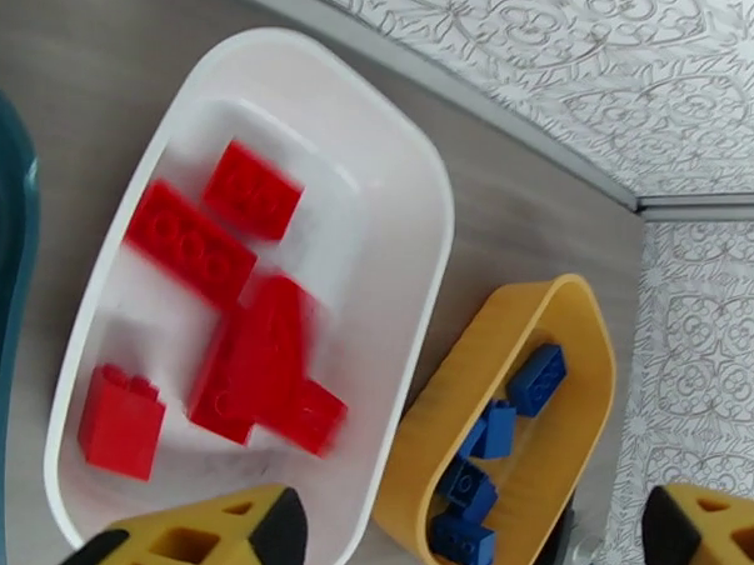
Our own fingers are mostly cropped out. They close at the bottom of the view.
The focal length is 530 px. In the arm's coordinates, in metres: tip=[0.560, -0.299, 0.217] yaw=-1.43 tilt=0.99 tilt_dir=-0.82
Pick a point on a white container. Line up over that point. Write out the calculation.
White container: at (366, 244)
Spot straight below the gripper: (156, 389)
Gap right in the image ≈ 0.128 m
Gap up in the image ≈ 0.070 m
Image right, in the arm's axes = (cos(yaw), sin(yaw)) = (cos(-1.43), sin(-1.43)) = (0.140, -0.990)
Image up, in the arm's axes = (-sin(yaw), cos(yaw)) = (0.990, 0.140)
Move = gap right · image right + gap up · image up = 0.128 · (0.140, -0.990) + 0.070 · (0.990, 0.140) = (0.087, -0.117) m
Goal = tip + move = (0.560, -0.299) + (0.087, -0.117) = (0.647, -0.416) m
Length of the move = √(0.087² + (-0.117)²) = 0.146 m
Lined up to begin with (within 0.02 m)? 0.146 ≥ 0.02, so no
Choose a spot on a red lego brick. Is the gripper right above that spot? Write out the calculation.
Red lego brick: at (168, 228)
Spot straight below the gripper: (156, 389)
Gap right in the image ≈ 0.007 m
Gap up in the image ≈ 0.070 m
Image right, in the arm's axes = (cos(yaw), sin(yaw)) = (cos(-1.43), sin(-1.43)) = (0.140, -0.990)
Image up, in the arm's axes = (-sin(yaw), cos(yaw)) = (0.990, 0.140)
Move = gap right · image right + gap up · image up = 0.007 · (0.140, -0.990) + 0.070 · (0.990, 0.140) = (0.070, 0.003) m
Goal = tip + move = (0.560, -0.299) + (0.070, 0.003) = (0.630, -0.296) m
Length of the move = √(0.070² + 0.003²) = 0.070 m
Lined up (within 0.02 m)? 0.070 ≥ 0.02, so no
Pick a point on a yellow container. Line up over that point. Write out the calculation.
Yellow container: at (527, 315)
Spot straight below the gripper: (156, 389)
Gap right in the image ≈ 0.233 m
Gap up in the image ≈ 0.027 m
Image right, in the arm's axes = (cos(yaw), sin(yaw)) = (cos(-1.43), sin(-1.43)) = (0.140, -0.990)
Image up, in the arm's axes = (-sin(yaw), cos(yaw)) = (0.990, 0.140)
Move = gap right · image right + gap up · image up = 0.233 · (0.140, -0.990) + 0.027 · (0.990, 0.140) = (0.059, -0.227) m
Goal = tip + move = (0.560, -0.299) + (0.059, -0.227) = (0.619, -0.526) m
Length of the move = √(0.059² + (-0.227)²) = 0.235 m
Lined up to begin with (within 0.02 m)? 0.235 ≥ 0.02, so no
